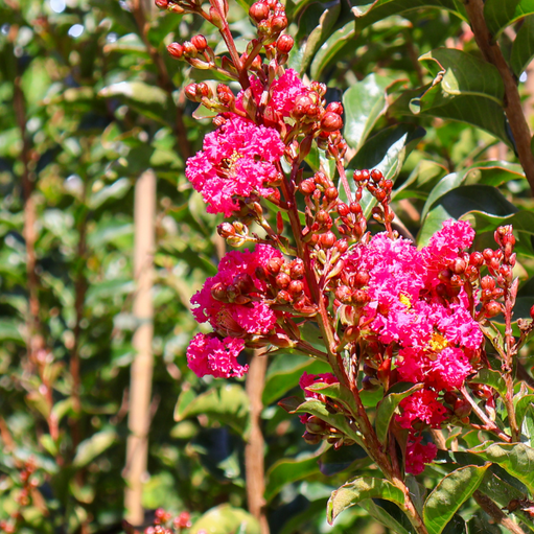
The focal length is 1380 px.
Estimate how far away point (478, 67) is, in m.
0.749
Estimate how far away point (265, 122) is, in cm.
63.1
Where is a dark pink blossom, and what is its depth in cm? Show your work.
Location: (235, 164)
Opposite edges: (202, 196), (270, 128)
Apparent size = sqrt((270 - 202)^2 + (196 - 128)^2) = 96 px
Physical size ≈ 4.4 cm
Depth = focal length * physical size / apparent size = 1380 * 4.4 / 96 = 63.3 cm
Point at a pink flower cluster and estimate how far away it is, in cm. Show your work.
Location: (417, 325)
Opposite edges: (409, 241), (430, 461)
Apparent size = sqrt((430 - 409)^2 + (461 - 241)^2) = 221 px
Physical size ≈ 10.2 cm
Depth = focal length * physical size / apparent size = 1380 * 10.2 / 221 = 63.7 cm
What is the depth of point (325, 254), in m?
0.634
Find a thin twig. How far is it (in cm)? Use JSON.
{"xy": [506, 75], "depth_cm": 75.9}
